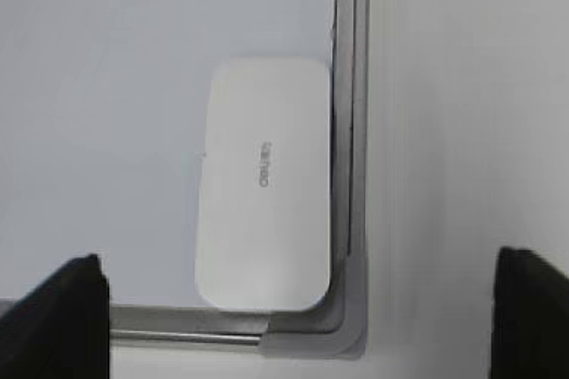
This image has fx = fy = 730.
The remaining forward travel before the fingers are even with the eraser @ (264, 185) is 7.9 inches.
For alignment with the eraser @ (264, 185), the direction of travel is left.
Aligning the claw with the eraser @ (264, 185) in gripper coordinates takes 0.5 inches to the left and 3.2 inches down.
